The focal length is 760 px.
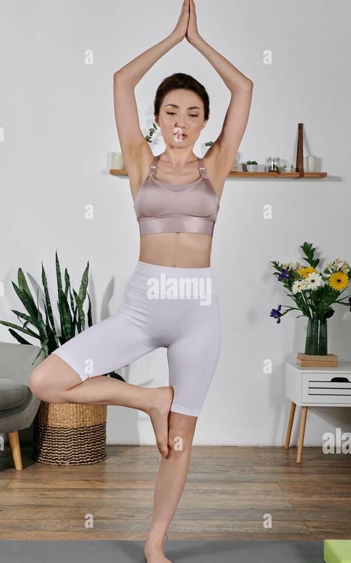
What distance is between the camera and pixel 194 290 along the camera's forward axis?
7.78 ft

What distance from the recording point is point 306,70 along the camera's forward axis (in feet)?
15.0

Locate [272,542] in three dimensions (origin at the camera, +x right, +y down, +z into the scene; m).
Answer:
(0.36, 0.96, 2.74)

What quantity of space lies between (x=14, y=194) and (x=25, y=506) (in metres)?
1.98

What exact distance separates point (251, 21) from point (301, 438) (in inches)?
95.7

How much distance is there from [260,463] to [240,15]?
2.59 meters

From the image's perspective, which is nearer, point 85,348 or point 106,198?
point 85,348

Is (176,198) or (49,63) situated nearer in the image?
(176,198)

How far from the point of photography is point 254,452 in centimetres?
435

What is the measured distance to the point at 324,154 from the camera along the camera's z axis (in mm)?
4560

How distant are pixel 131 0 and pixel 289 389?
2.44m

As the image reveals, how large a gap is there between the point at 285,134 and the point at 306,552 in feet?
8.74

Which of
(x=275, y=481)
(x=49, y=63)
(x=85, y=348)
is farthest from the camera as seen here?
(x=49, y=63)

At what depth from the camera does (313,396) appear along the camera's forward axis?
4050 millimetres

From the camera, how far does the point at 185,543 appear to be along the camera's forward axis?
8.92 feet

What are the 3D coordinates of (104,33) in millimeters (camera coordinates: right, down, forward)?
(-415, -1446, 4509)

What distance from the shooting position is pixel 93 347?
2.29 metres

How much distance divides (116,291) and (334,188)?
4.71ft

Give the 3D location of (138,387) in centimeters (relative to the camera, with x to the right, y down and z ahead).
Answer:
(-11, 32, 231)

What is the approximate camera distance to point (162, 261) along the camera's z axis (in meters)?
2.39

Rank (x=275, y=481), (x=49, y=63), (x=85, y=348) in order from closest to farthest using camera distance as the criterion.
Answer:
(x=85, y=348) → (x=275, y=481) → (x=49, y=63)

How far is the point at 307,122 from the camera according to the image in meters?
4.55
